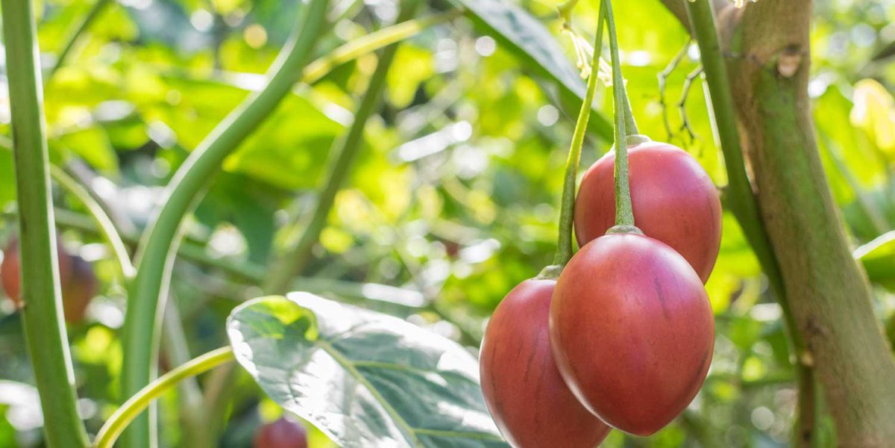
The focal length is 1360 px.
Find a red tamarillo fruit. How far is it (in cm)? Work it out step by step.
Position in the image: (632, 331)
Endpoints: (614, 234), (648, 434)
Apparent size = √((648 - 614)² + (434 - 234)²) = 203 px
Physical size ≈ 6.3 cm
Distance from the camera = focal length × physical size / apparent size = 1360 × 6.3 / 203 = 42.2 cm
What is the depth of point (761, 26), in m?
0.487
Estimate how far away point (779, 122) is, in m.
0.484
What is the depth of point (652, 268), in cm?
42.2
